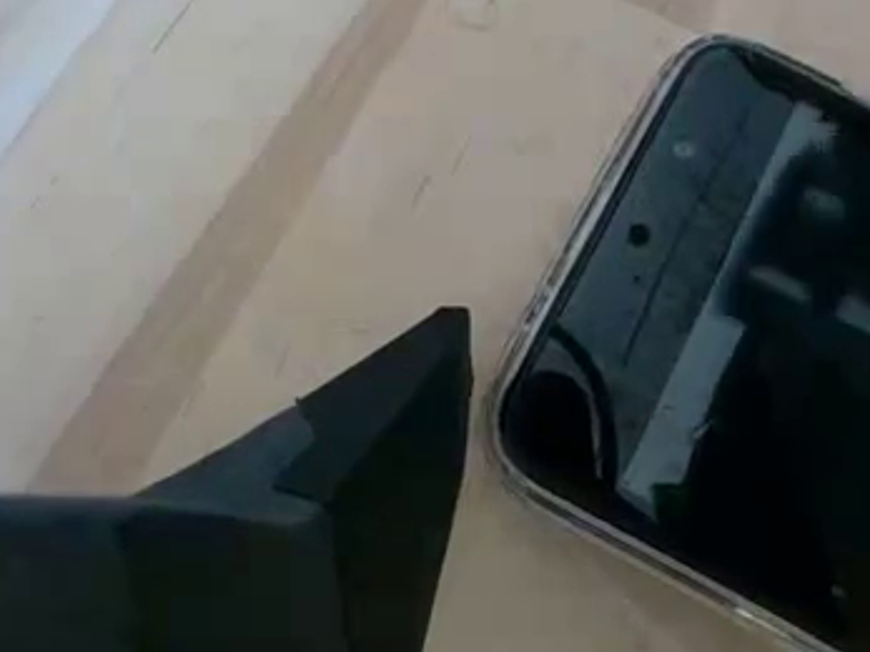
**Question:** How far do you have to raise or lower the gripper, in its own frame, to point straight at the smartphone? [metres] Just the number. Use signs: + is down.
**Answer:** -0.018

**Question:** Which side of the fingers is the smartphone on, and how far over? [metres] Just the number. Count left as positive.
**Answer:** -0.024

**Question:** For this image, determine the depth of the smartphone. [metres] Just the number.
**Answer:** 0.114

